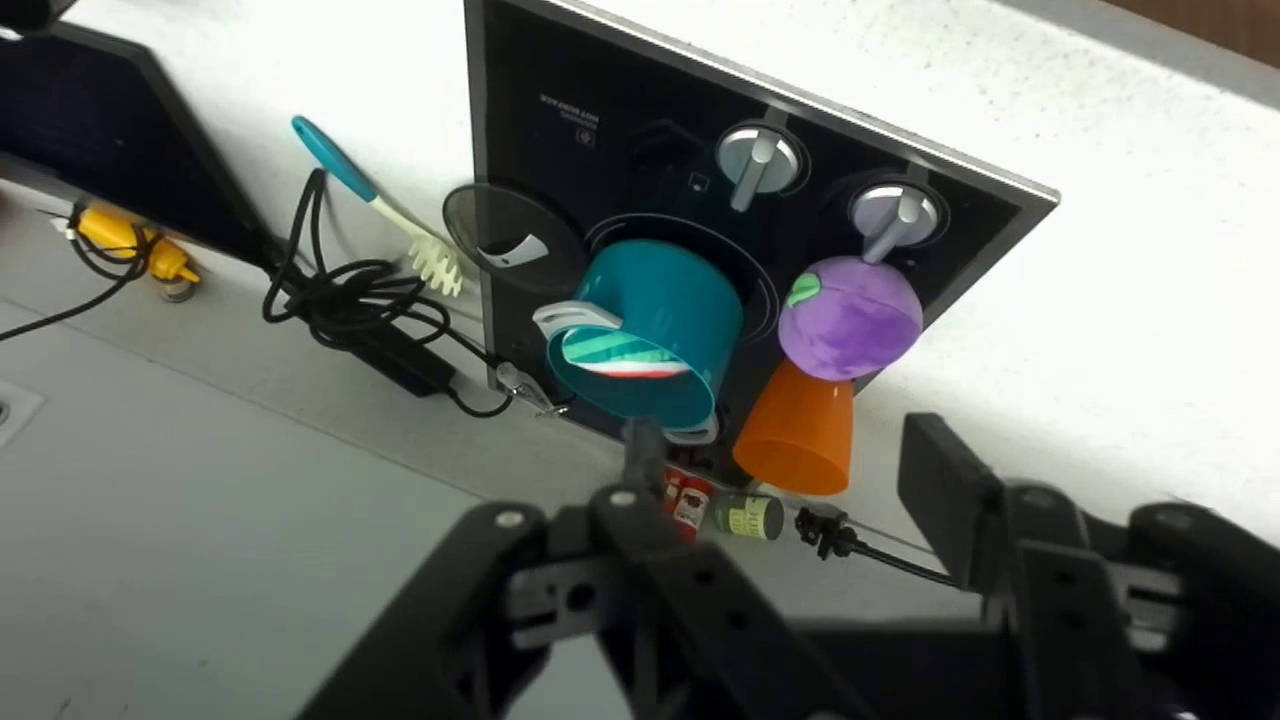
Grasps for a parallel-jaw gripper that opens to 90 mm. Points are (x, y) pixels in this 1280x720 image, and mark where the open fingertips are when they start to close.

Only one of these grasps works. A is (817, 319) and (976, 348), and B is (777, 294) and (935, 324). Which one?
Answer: B

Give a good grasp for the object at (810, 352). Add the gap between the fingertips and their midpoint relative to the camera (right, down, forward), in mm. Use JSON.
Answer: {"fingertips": [[791, 270], [925, 336]], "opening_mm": 81, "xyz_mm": [116, -31, 393]}

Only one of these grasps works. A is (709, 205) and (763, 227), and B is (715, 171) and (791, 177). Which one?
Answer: B

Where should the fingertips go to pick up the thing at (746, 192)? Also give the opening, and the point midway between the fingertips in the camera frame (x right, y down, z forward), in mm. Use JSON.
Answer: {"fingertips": [[723, 162], [782, 184]], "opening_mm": 32, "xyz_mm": [57, -96, 375]}

